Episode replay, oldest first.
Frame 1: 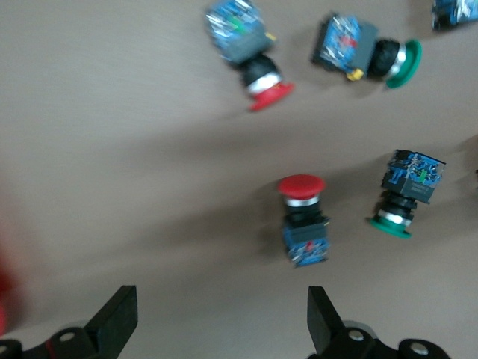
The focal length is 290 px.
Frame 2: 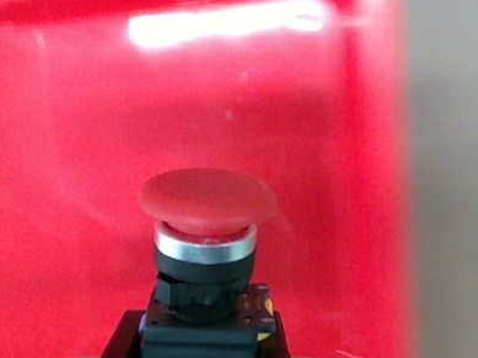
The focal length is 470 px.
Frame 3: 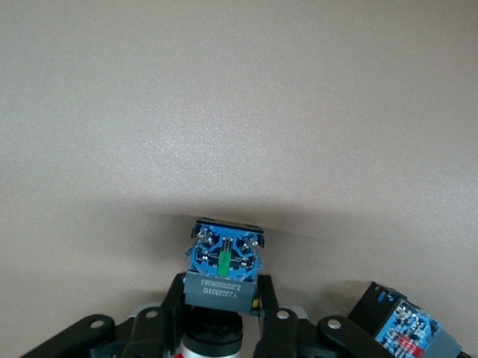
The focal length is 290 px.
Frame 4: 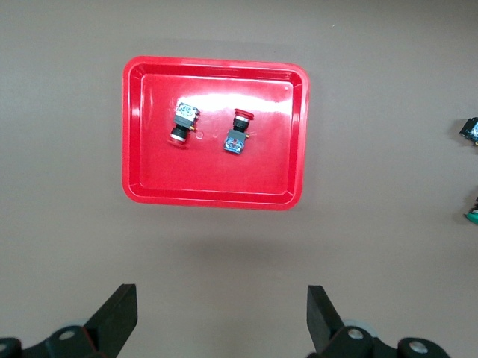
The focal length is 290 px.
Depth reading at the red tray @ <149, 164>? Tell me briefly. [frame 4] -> 0.554m from the camera.
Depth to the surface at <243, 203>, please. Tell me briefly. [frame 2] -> Approximately 0.139m.
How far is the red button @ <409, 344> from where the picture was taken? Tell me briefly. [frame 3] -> 0.143m or so.
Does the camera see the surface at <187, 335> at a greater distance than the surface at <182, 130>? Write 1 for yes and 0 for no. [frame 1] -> 1
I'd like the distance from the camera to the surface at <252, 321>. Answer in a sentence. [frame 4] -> I'd say 0.594m.
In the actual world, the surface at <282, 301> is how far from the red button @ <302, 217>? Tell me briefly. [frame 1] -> Approximately 0.105m.
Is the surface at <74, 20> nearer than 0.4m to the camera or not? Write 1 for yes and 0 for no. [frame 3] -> 1
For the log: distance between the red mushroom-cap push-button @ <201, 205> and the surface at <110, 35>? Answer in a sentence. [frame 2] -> It comes to 0.147m.
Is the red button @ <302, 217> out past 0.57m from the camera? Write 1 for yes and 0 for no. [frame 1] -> 0
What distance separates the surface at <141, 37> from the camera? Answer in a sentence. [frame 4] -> It's about 0.524m away.
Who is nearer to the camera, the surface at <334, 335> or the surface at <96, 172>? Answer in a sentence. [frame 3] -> The surface at <334, 335> is the nearer one.
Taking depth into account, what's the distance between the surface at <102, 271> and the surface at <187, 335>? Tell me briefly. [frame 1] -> Roughly 0.110m in a straight line.
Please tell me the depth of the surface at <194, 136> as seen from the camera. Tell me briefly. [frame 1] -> Estimated at 0.246m.
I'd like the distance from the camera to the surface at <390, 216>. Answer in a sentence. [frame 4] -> Its depth is about 0.566m.
